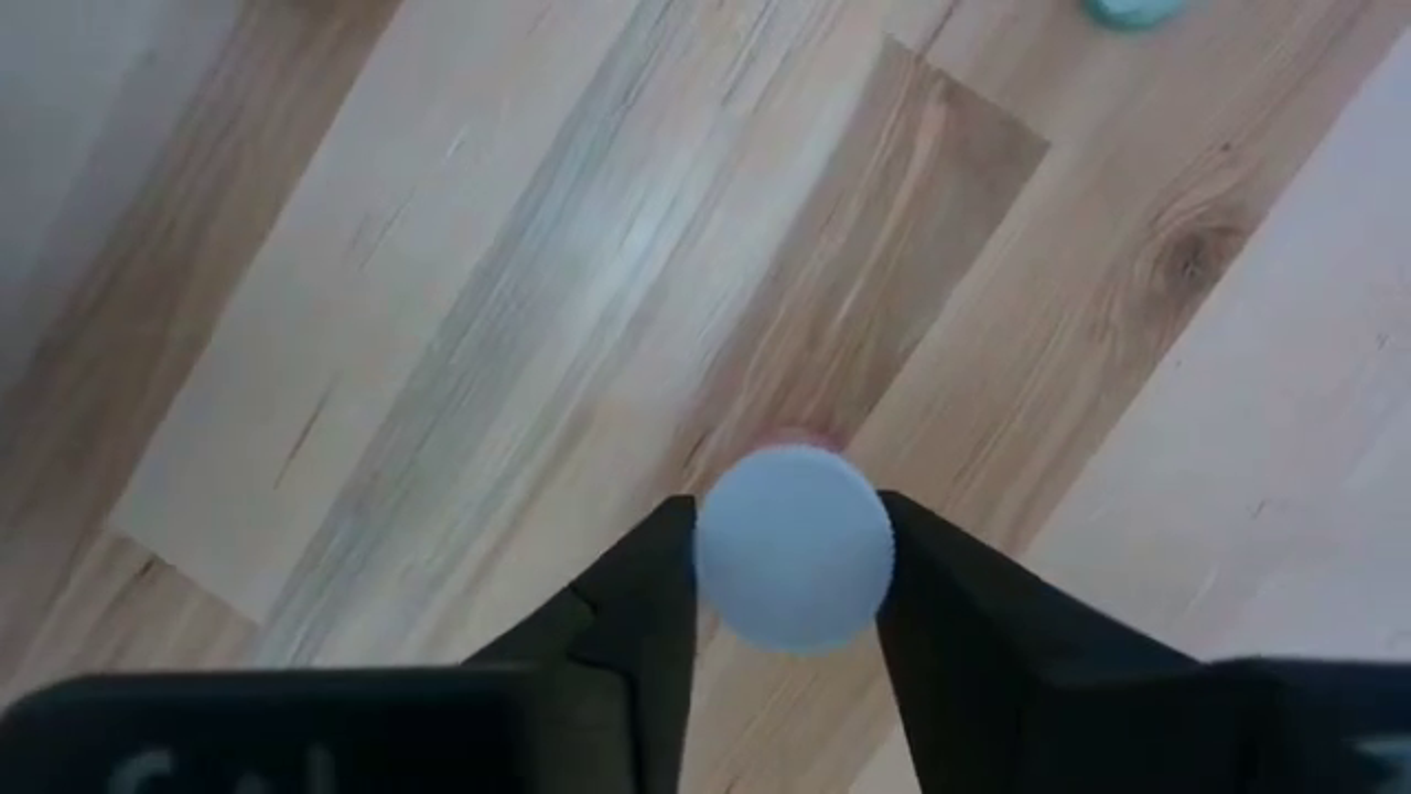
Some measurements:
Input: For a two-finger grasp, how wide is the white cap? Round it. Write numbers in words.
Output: Three centimetres
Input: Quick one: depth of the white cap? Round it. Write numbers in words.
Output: Nine centimetres
